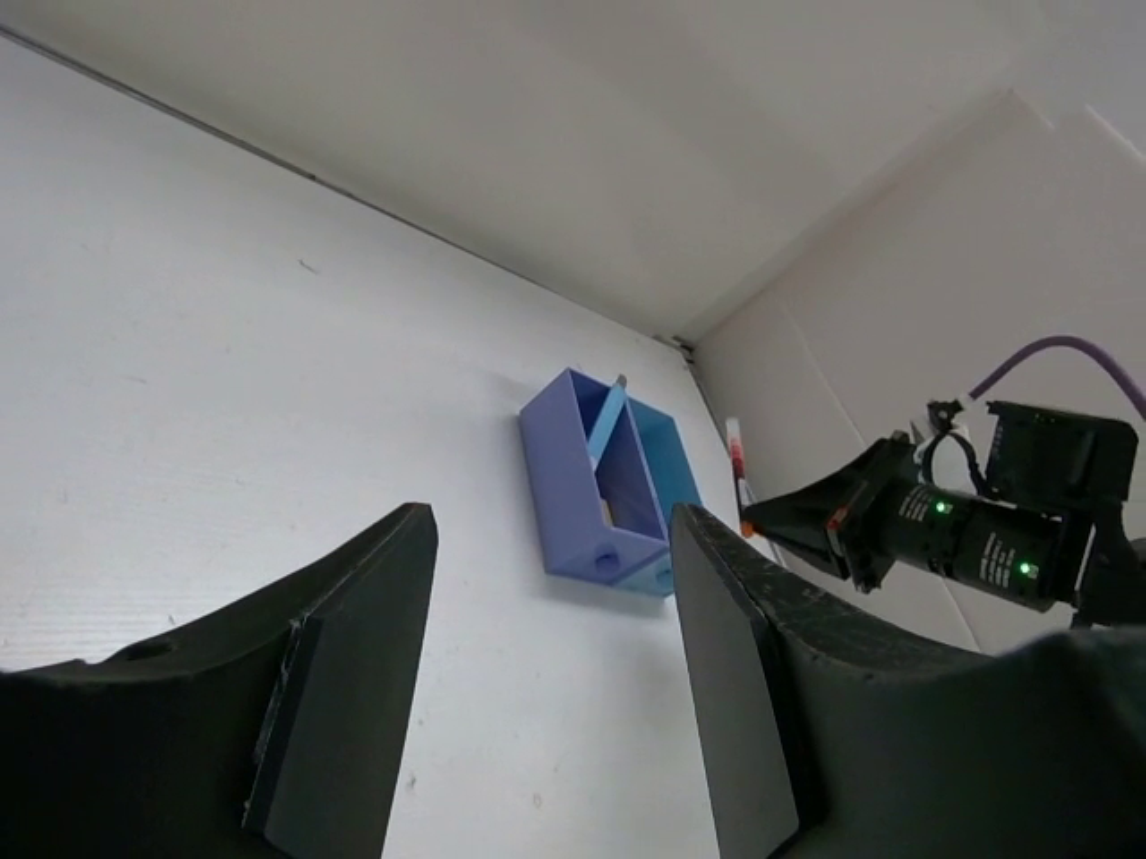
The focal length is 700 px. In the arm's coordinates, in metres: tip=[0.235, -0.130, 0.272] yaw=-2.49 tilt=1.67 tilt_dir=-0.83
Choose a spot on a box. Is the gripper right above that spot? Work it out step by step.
Box: pixel (582, 469)
Spot straight below the gripper: (137, 838)
Offset right in the picture ~ 0.194 m
Offset up in the picture ~ 0.294 m
Picture right, in the arm's axes = (cos(yaw), sin(yaw)) = (cos(-2.49), sin(-2.49)) = (-0.795, -0.606)
Picture up, in the arm's axes = (-sin(yaw), cos(yaw)) = (0.606, -0.795)
Move = offset right * picture right + offset up * picture up = 0.194 * (-0.795, -0.606) + 0.294 * (0.606, -0.795) = (0.024, -0.351) m
Target = tip + move = (0.235, -0.130) + (0.024, -0.351) = (0.259, -0.481) m
Length of the move = sqrt(0.024**2 + (-0.351)**2) = 0.352 m
Lined up (within 0.02 m)? 0.352 >= 0.02, so no
